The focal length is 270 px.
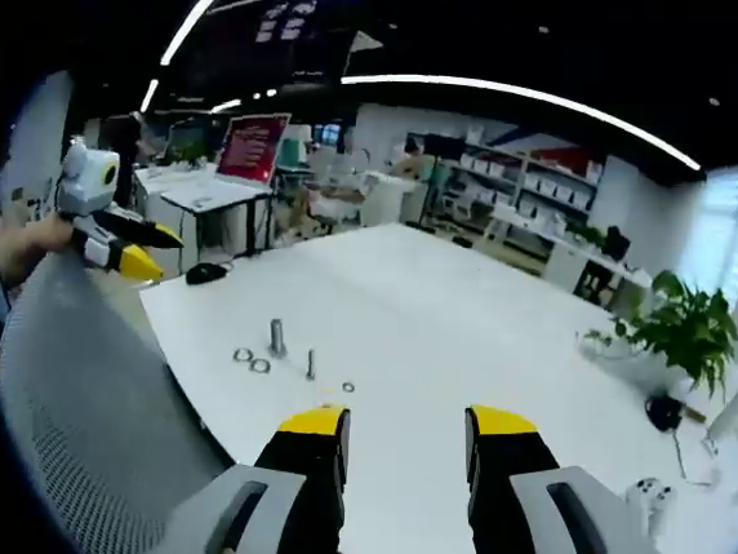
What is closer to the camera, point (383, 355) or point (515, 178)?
point (383, 355)

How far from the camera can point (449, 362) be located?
0.483 m

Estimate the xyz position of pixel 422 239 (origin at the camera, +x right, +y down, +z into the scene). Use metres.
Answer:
(0.238, -0.169, 1.198)

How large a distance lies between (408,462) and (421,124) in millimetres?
6338

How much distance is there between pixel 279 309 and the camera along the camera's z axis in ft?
1.794

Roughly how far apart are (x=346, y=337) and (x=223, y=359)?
9.07 inches

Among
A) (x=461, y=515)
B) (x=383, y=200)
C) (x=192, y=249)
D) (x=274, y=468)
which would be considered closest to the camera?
(x=274, y=468)

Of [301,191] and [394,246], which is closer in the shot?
[394,246]

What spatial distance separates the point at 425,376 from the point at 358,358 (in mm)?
121

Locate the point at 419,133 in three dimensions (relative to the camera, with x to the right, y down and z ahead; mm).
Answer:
(1062, -3209, 5413)

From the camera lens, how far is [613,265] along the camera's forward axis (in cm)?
221.5

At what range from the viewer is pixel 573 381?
0.452m

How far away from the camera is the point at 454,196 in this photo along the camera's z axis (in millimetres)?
4968

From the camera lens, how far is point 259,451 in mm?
266

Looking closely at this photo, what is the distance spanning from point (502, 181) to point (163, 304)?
18.574 feet

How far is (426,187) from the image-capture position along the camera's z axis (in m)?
4.124

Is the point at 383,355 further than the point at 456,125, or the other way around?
the point at 456,125

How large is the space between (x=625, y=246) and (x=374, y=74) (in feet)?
16.497

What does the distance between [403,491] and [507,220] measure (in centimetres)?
309.0

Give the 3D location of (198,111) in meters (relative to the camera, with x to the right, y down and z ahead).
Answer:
(-3.383, -3.179, 3.762)

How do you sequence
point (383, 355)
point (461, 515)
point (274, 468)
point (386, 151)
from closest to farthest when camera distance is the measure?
point (274, 468) < point (461, 515) < point (383, 355) < point (386, 151)

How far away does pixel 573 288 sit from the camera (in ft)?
7.673

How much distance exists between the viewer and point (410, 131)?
549.4 cm
